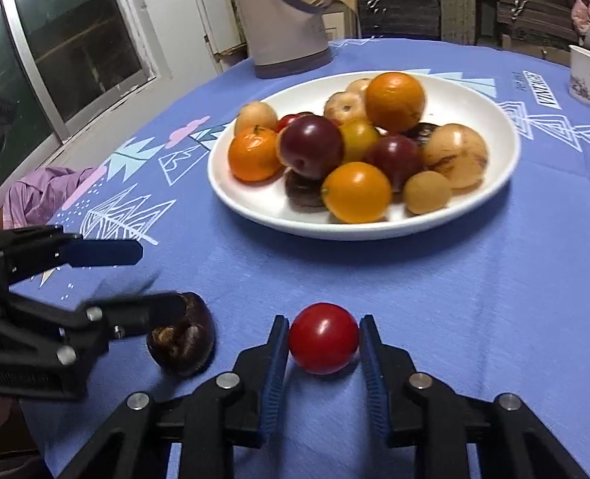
Does pixel (567,201) fall at a range of less than 0.4 metres from the camera? (Y/N)
Y
0.2 metres: is pixel (266,449) farther than that from the camera? (Y/N)
N
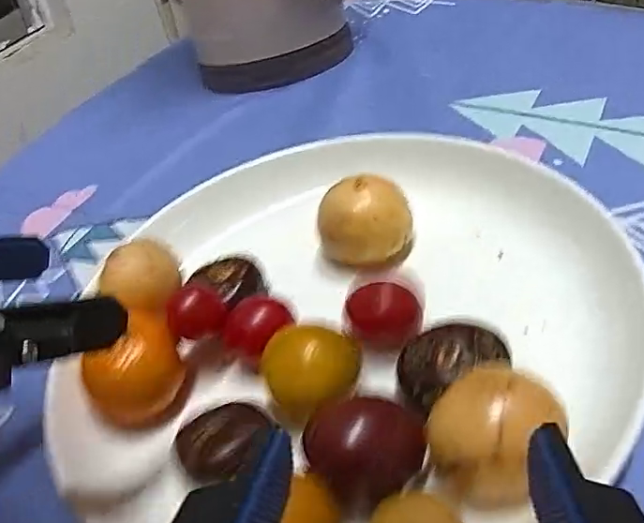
Does pixel (25,332) fall at a range of less than 0.09 metres from the camera? (Y/N)
N
0.5 metres: is pixel (272,314) farther than that from the camera? (Y/N)
N
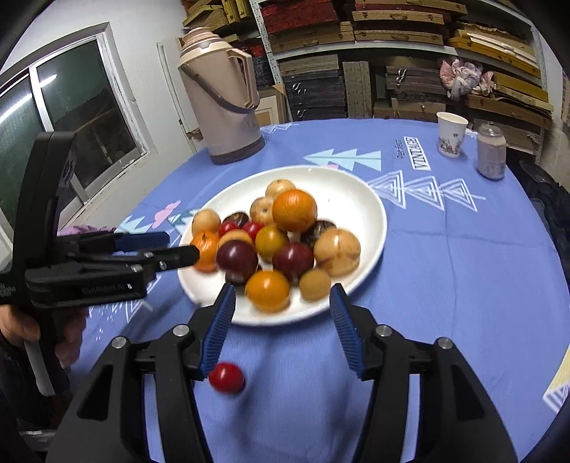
Does pixel (360,211) fall at a range of less than 0.12 metres from the camera? (Y/N)
N
0.1 metres: is pixel (271,338) farther than that from the camera? (Y/N)
Y
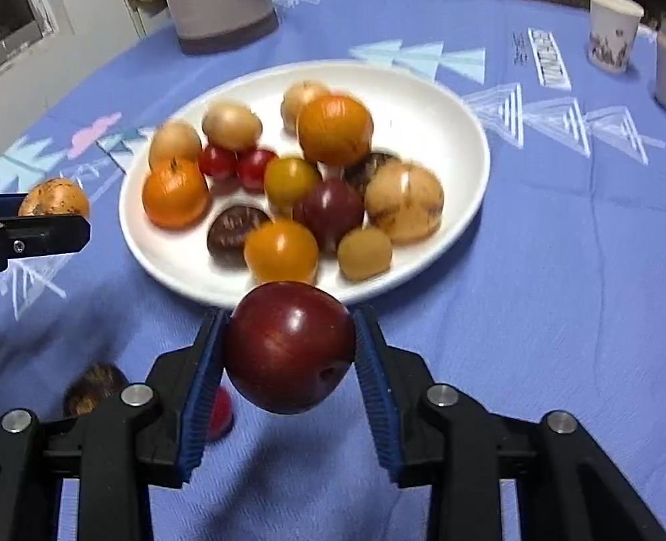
Does pixel (615,202) fall at a range of less than 0.54 metres from the camera? (Y/N)
Y
0.18 metres: is pixel (480,72) farther than that from the camera? (Y/N)
Y
